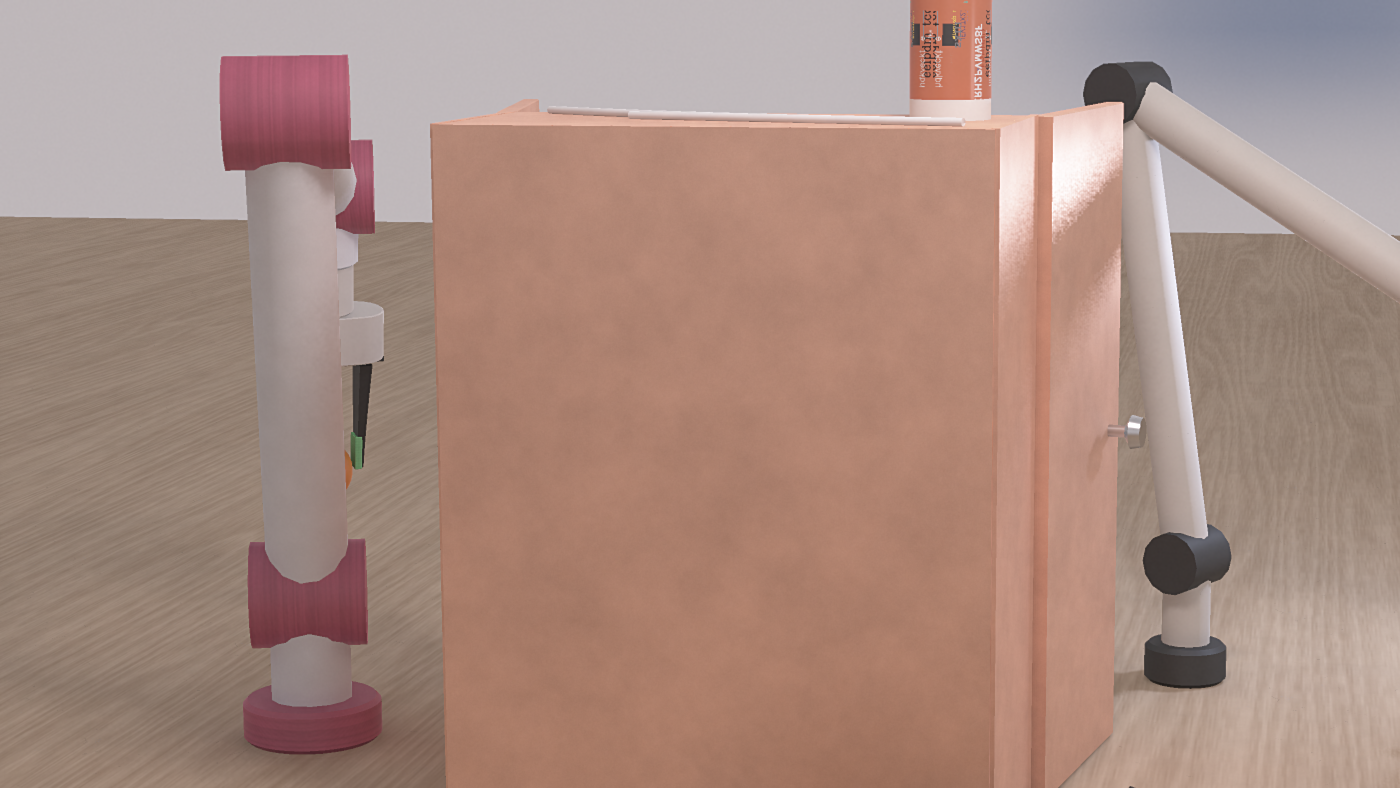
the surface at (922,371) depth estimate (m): 1.84
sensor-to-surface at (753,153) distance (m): 1.85
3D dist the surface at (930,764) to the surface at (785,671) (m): 0.12
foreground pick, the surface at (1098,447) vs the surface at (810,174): surface at (810,174)
